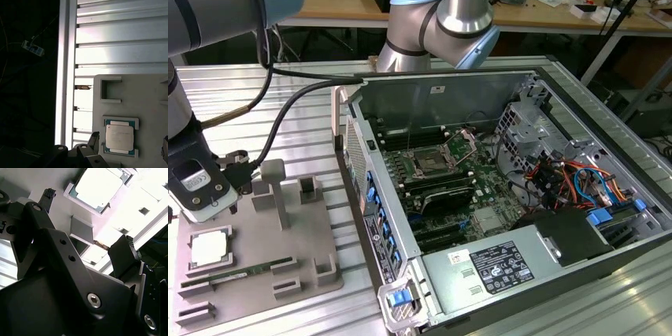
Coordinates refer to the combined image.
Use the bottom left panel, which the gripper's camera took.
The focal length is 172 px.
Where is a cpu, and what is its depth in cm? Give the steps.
Position in the image: (104, 182)
Edges: (82, 173), (113, 195)
Apparent size = sqrt((113 - 82)^2 + (195 - 173)^2) = 38 px
Physical size ≈ 4.5 cm
Distance = focal length * physical size / apparent size = 172 * 4.5 / 38 = 20.4 cm
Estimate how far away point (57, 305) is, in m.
0.069
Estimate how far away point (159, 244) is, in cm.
116.9
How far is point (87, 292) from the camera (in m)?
0.071
